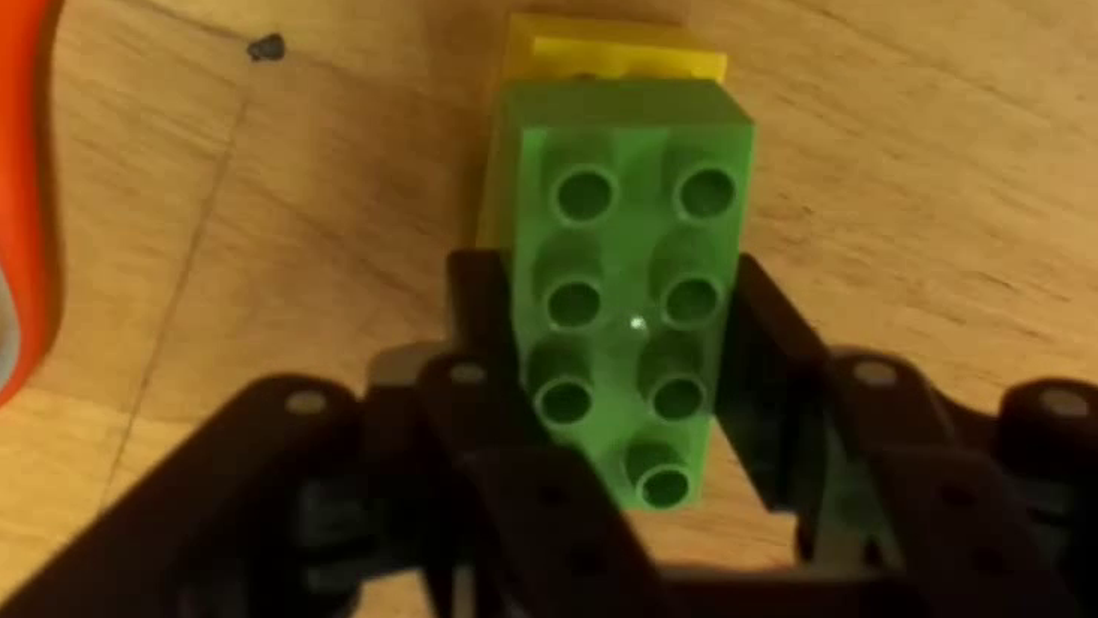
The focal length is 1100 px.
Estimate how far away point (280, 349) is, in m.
0.21
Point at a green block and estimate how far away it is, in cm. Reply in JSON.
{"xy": [620, 154], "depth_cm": 14.5}
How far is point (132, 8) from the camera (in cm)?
18.1
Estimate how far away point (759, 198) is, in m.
0.21
